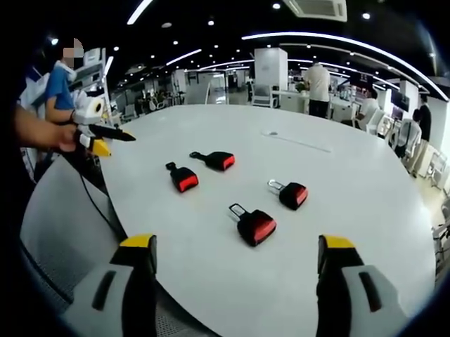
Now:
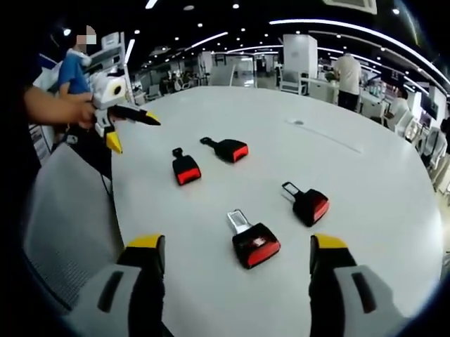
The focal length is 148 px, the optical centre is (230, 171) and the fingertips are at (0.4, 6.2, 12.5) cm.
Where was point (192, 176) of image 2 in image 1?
[191, 183]
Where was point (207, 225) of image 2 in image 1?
[212, 219]
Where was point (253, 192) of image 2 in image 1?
[244, 190]
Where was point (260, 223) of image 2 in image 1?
[257, 210]
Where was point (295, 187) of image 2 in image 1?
[278, 183]
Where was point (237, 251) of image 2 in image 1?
[242, 234]
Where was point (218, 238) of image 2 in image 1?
[223, 227]
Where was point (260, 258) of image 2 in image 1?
[263, 234]
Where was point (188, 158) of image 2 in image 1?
[184, 169]
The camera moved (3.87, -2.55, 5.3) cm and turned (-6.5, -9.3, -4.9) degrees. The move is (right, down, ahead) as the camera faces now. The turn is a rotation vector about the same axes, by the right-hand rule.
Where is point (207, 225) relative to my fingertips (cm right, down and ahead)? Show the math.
Same point in image 1: (212, 219)
Lens distortion: small
Without the rotation = (212, 219) rotated by (6.5, 9.3, 4.9) degrees = (233, 200)
Shift in x = 233 - 207 = 26 px
Pixels from centre = 233 - 230 = 3 px
Depth = (focal length · move right - pixels from centre · move ahead) / shift = (148 · 3.87 - 3 · 5.3) / 26 = (572.76 - 15.9) / 26 = 556.86 / 26 = 21.4 cm
Right of the camera ≈ -3.5 cm
Down from the camera ≈ 8.3 cm
From the fingertips = (right, down, depth) - fingertips = (-3.5, 8.3, 21.4) - (0.4, 6.2, 12.5) = (-3.9, 2.1, 8.9) cm
Would closing now pinch that exact spot? no
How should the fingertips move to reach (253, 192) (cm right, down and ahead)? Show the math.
Same point in image 1: (244, 190)
Lens distortion: small
Without the rotation = (244, 190) rotated by (6.5, 9.3, 4.9) degrees = (268, 176)
Shift in y = 176 - 192 = -16 px
Pixels from centre = 176 - 171 = 5 px
Depth = (focal length · move down - pixels from centre · move ahead) / shift = (148 · (-2.55) - 5 · 5.3) / (-16) = (-377.4 - 26.5) / (-16) = -403.9 / (-16) = 25.2 cm
Right of the camera = (x - centre x) · depth / focal length = (253 - 230) · 25.2 / 148 = 3.9 cm
Down from the camera = (y - centre y) · depth / focal length = (192 - 171) · 25.2 / 148 = 3.6 cm
From the fingertips = (right, down, depth) - fingertips = (3.9, 3.6, 25.2) - (0.4, 6.2, 12.5) = (3.5, -2.6, 12.7) cm
Would closing now pinch that exact spot? no
